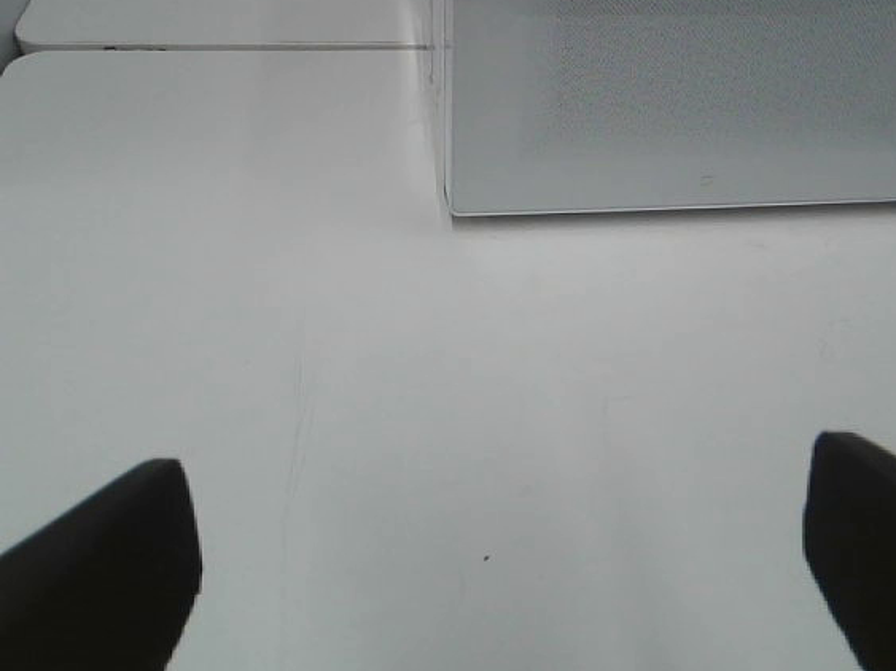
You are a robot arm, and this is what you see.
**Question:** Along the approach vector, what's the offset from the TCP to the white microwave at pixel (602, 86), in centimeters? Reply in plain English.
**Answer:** The approach-axis offset between the TCP and the white microwave at pixel (602, 86) is 38.9 cm.

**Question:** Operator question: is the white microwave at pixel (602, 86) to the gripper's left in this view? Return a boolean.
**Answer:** False

